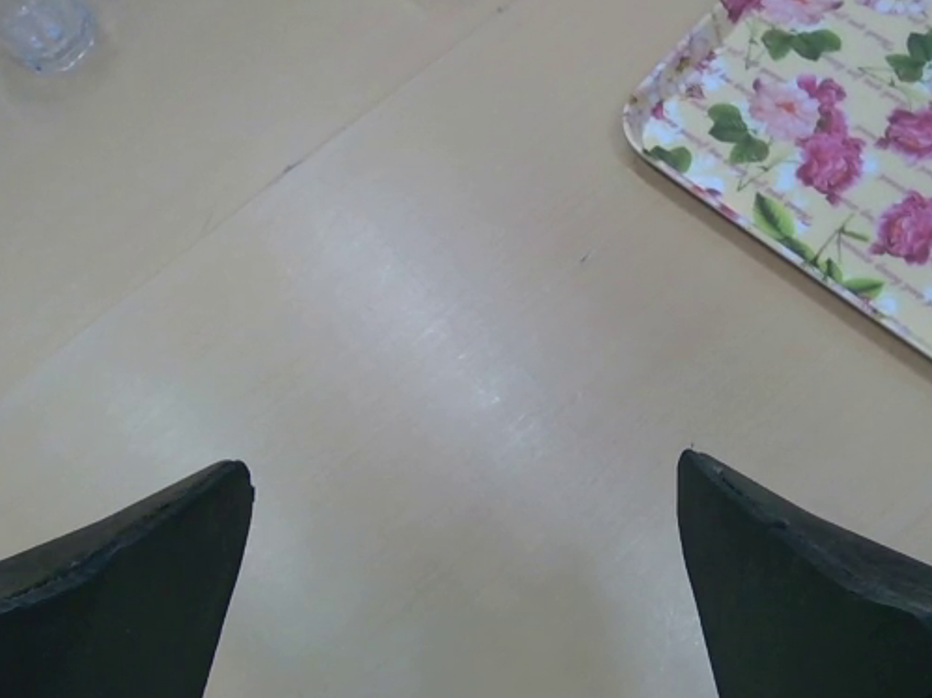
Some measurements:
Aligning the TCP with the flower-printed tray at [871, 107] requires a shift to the right.
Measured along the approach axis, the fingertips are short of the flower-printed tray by 238 mm.
